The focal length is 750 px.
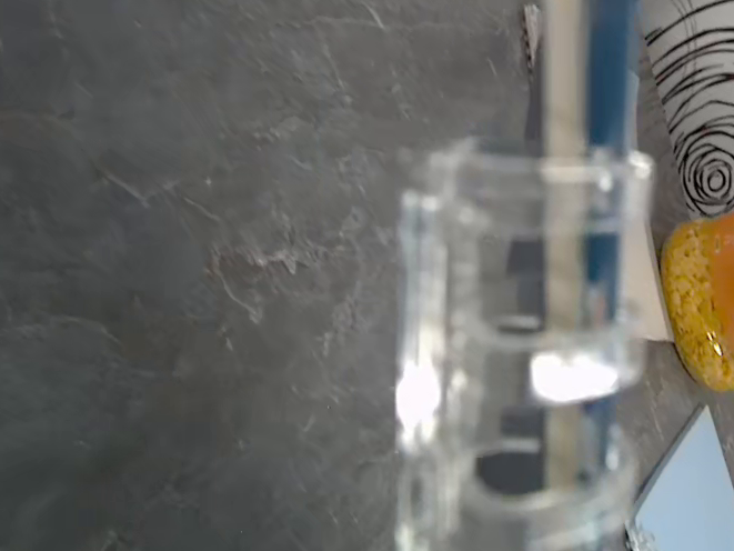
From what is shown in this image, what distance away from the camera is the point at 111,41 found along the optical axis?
0.874 ft

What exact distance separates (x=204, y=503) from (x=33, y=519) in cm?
4.7

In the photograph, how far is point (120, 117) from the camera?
0.26 meters

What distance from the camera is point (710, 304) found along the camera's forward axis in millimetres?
525

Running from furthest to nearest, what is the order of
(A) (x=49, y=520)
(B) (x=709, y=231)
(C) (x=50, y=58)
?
(B) (x=709, y=231)
(C) (x=50, y=58)
(A) (x=49, y=520)

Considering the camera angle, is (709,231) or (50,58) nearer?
(50,58)

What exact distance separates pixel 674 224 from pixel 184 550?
0.50 m

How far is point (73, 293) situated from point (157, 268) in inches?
1.02

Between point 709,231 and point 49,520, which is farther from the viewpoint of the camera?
point 709,231

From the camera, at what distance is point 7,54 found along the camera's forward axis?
0.795 feet

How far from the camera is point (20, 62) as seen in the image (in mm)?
244

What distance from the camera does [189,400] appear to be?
25.8cm

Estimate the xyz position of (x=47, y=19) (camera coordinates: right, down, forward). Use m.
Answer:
(-0.091, -0.074, 0.252)

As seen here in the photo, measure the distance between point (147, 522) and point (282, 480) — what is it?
4.8cm

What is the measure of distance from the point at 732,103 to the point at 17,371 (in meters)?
0.66

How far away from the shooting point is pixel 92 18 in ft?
0.86

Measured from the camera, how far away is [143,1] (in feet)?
0.91

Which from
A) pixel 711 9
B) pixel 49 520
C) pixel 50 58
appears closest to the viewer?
pixel 49 520

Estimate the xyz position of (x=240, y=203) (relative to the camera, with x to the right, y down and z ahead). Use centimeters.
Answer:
(-4.1, -2.5, 28.7)

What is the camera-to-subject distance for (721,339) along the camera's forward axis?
526mm

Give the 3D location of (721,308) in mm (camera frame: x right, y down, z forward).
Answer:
(266, 25, 519)
